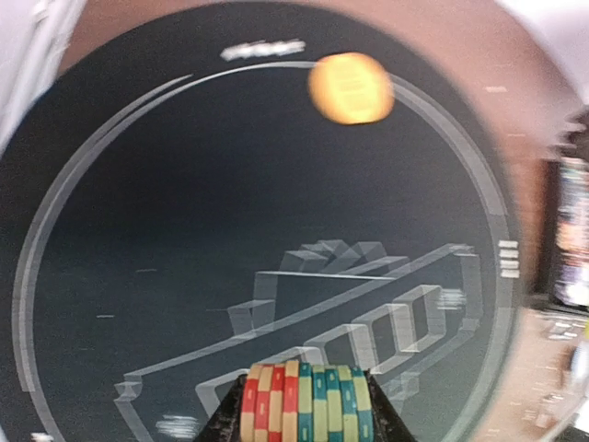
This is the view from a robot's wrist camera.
Pixel (153, 122) appears at a camera distance of 5.6 inches.
The distance from pixel (456, 331) to pixel (131, 214) is 10.1 inches.
The distance from the camera to pixel (440, 197) exceeds that to pixel (273, 112) by 2.0 inches.
